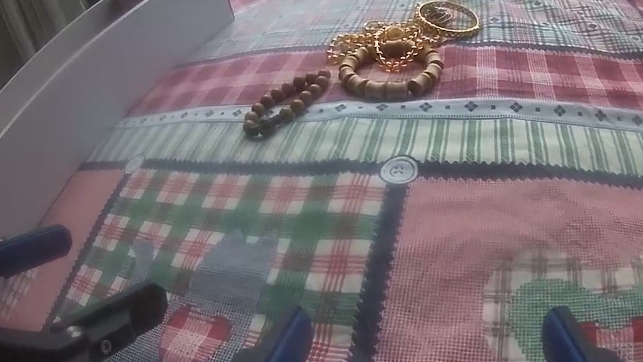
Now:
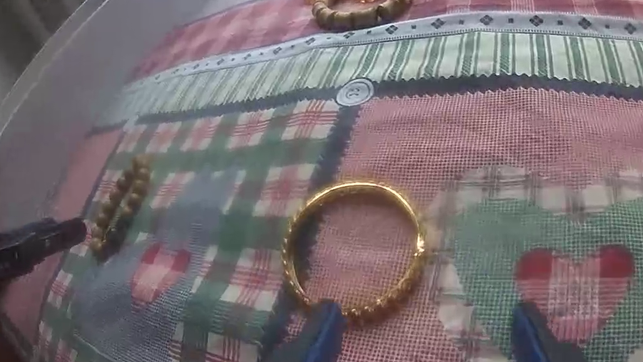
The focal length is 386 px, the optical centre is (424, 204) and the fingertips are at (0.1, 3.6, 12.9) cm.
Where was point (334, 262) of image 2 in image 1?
[401, 337]
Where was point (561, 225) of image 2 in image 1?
[600, 301]
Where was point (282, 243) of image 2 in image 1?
[343, 318]
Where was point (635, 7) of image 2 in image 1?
[639, 99]
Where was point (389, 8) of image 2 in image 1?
[422, 84]
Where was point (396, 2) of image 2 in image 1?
[427, 78]
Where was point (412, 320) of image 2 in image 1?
out of view
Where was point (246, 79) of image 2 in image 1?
[273, 139]
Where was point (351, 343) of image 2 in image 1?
out of view
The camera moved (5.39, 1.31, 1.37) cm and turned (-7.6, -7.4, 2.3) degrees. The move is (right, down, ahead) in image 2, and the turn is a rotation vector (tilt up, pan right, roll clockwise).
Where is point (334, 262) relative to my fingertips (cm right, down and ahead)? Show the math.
Same point in image 1: (401, 337)
Lens distortion: small
Without the rotation = (401, 337) rotated by (7.6, 7.4, -2.3) degrees = (455, 282)
Parallax in x = 455 − 334 = 121 px
Pixels from centre = 455 − 424 = 31 px
Depth = (focal length × move right − pixels from centre × move ahead) / parallax = (386 × 5.39 − 31 × 1.37) / 121 = (2080.54 − 42.47) / 121 = 2038.07 / 121 = 16.8 cm
Right of the camera = (x − centre x) × depth / focal length = (334 − 424) × 16.8 / 386 = -3.9 cm
Down from the camera = (y − centre y) × depth / focal length = (262 − 204) × 16.8 / 386 = 2.5 cm
From the fingertips = (right, down, depth) − fingertips = (-3.9, 2.5, 16.8) − (0.1, 3.6, 12.9) = (-4.0, -1.1, 3.9) cm
Would closing now pinch that exact spot? no
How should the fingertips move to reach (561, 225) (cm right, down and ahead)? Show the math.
Same point in image 1: (600, 301)
Lens distortion: too large to triangulate
Estimated depth ≈ 15.1 cm
Right of the camera ≈ 5.6 cm
Down from the camera ≈ 0.9 cm
From the fingertips = (right, down, depth) − fingertips = (5.6, 0.9, 15.1) − (0.1, 3.6, 12.9) = (5.5, -2.7, 2.2) cm
Would closing now pinch that exact spot? no
